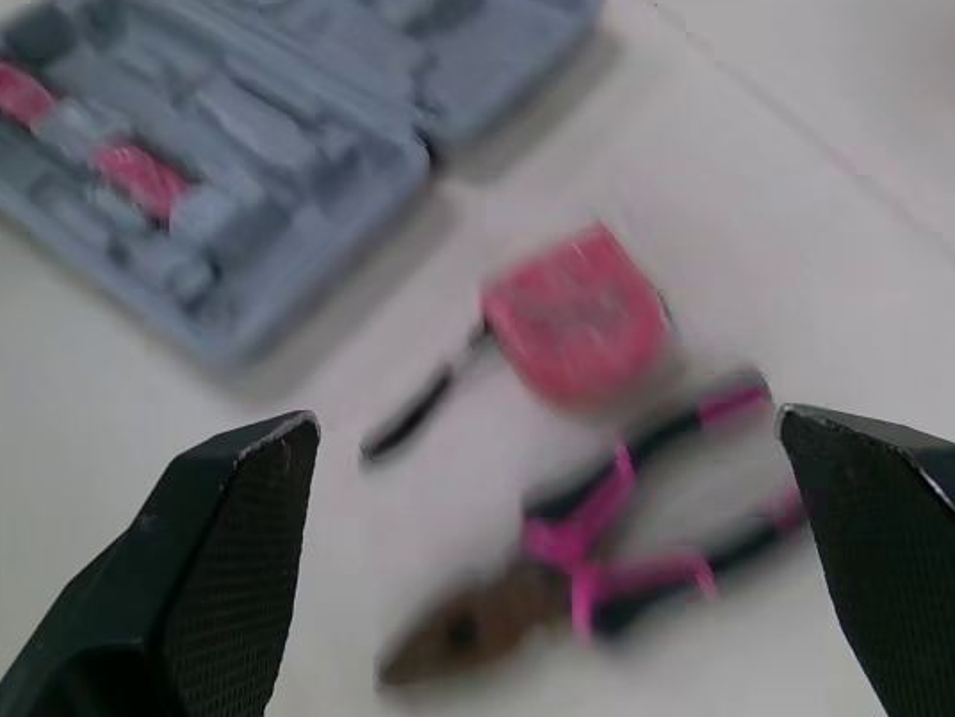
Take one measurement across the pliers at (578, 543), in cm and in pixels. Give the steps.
Actual size ≈ 4.4 cm
Edge pixels: (547, 496), (631, 622)
Apparent size = √((631 − 547)² + (622 − 496)²) = 151 px
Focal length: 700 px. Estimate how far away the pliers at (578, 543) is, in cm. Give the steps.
Distance from the camera = focal length × actual size ÷ apparent size = 700 × 4.4 ÷ 151 = 20.4 cm
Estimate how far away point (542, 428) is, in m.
0.236
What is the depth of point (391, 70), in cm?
30.6
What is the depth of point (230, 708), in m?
0.068
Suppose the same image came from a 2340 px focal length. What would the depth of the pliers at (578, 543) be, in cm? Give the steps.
Distance from the camera = focal length × actual size ÷ apparent size = 2340 × 4.4 ÷ 151 = 68.2 cm
